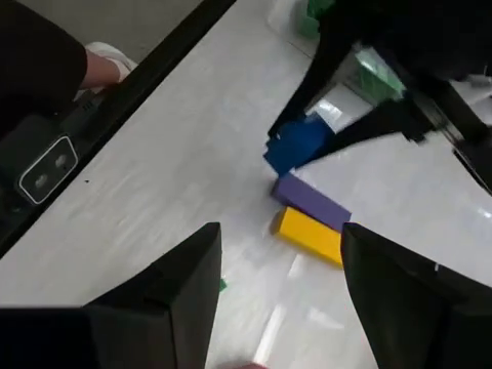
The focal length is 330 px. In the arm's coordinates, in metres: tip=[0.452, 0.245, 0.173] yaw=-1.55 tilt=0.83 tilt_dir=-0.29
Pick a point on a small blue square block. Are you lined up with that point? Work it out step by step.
Small blue square block: pixel (303, 133)
Where the gripper would land, going straight down: (191, 293)
Gap right in the image: about 0.044 m
Gap up in the image: about 0.082 m
Image right, in the arm's axes = (cos(yaw), sin(yaw)) = (cos(-1.55), sin(-1.55)) = (0.021, -1.000)
Image up, in the arm's axes = (-sin(yaw), cos(yaw)) = (1.000, 0.021)
Move = gap right * image right + gap up * image up = 0.044 * (0.021, -1.000) + 0.082 * (1.000, 0.021) = (0.083, -0.042) m
Target = tip + move = (0.452, 0.245) + (0.083, -0.042) = (0.535, 0.203) m
Distance to move = sqrt(0.083^2 + (-0.042)^2) = 0.093 m
Lined up (within 0.02 m)? 0.093 >= 0.02, so no
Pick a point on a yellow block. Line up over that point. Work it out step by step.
Yellow block: pixel (297, 229)
Where the gripper would land, going straight down: (191, 293)
Gap right in the image: about 0.085 m
Gap up in the image: about 0.054 m
Image right, in the arm's axes = (cos(yaw), sin(yaw)) = (cos(-1.55), sin(-1.55)) = (0.021, -1.000)
Image up, in the arm's axes = (-sin(yaw), cos(yaw)) = (1.000, 0.021)
Move = gap right * image right + gap up * image up = 0.085 * (0.021, -1.000) + 0.054 * (1.000, 0.021) = (0.056, -0.084) m
Target = tip + move = (0.452, 0.245) + (0.056, -0.084) = (0.508, 0.161) m
Distance to move = sqrt(0.056^2 + (-0.084)^2) = 0.101 m
Lined up before the move (within 0.02 m)? 0.101 >= 0.02, so no
